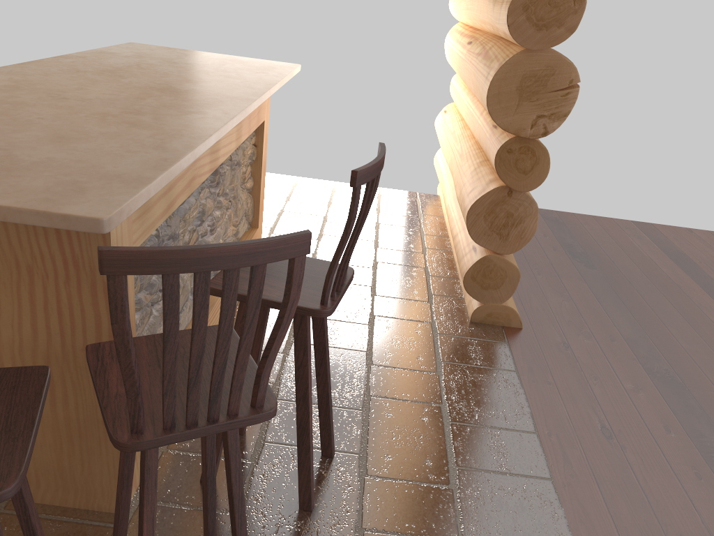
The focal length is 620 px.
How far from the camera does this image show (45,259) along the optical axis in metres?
1.79

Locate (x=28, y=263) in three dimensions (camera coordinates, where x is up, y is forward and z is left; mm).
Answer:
(13, 1801, 956)

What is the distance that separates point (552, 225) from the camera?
18.9 ft

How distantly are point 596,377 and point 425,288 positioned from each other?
4.09ft

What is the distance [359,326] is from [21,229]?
7.00ft

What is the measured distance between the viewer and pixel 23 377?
146 cm

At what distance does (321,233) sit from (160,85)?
2.15 m

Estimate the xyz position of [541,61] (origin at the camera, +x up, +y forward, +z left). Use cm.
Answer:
(103, 309, -92)

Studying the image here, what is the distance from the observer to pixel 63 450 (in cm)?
208

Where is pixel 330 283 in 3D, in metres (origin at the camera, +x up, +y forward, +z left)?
(-0.05, 1.94, 0.08)

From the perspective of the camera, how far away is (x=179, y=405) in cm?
144

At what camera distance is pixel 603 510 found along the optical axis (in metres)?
2.49

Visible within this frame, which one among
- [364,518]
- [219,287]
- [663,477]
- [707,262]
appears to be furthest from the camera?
[707,262]

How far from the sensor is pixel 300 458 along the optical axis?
223cm

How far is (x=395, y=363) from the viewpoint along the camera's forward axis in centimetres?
329

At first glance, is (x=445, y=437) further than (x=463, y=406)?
No

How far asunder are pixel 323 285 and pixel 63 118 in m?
1.06

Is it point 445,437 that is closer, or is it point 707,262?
point 445,437

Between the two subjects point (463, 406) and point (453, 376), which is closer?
point (463, 406)

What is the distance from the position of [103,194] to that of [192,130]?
0.76m

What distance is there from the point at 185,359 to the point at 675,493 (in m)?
2.19

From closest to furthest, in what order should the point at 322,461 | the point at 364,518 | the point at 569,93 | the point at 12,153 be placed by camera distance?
the point at 12,153 → the point at 364,518 → the point at 322,461 → the point at 569,93

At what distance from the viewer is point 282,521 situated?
88.3 inches
